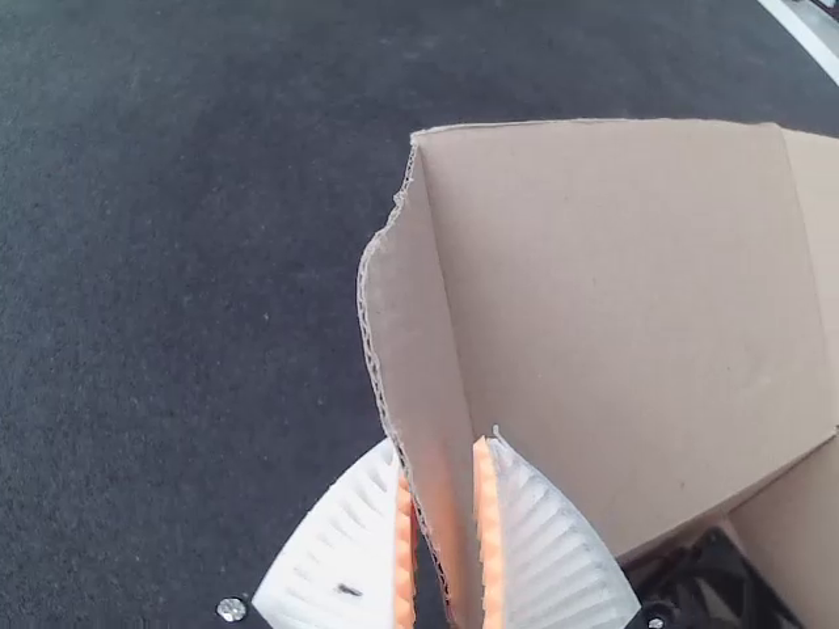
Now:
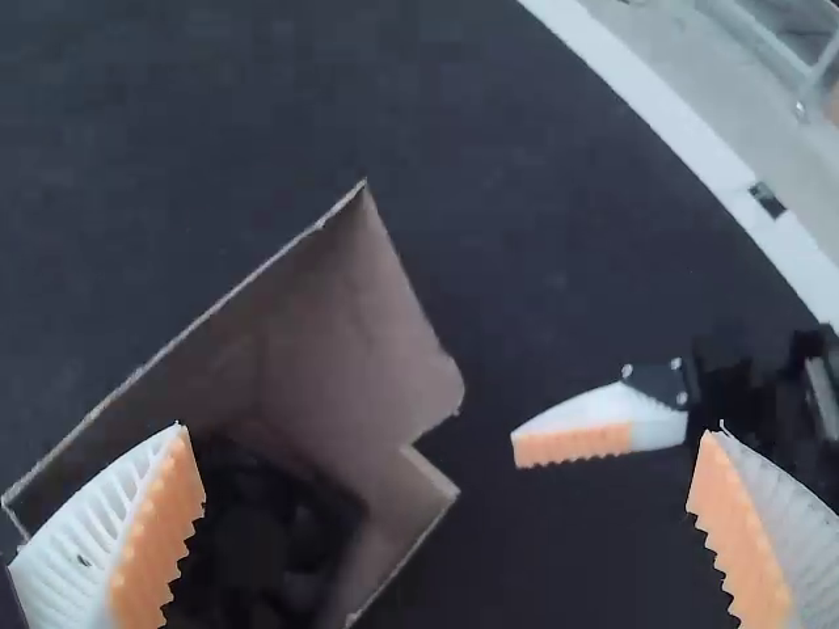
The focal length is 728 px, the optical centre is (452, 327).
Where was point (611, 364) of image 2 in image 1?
out of view
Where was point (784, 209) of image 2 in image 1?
out of view
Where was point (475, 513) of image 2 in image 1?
out of view
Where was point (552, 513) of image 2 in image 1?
out of view
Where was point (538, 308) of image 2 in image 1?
out of view
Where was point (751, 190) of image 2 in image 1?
out of view
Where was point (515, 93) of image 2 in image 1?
out of view
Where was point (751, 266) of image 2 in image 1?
out of view
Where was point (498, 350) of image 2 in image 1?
out of view
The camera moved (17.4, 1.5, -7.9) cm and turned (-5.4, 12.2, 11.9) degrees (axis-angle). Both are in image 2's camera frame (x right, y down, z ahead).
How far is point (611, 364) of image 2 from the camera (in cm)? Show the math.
Same point in image 1: out of view, so can't triangulate
Depth by eye ≈ 50.8 cm
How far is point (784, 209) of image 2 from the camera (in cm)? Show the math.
Same point in image 1: out of view, so can't triangulate
Depth by eye ≈ 68.0 cm
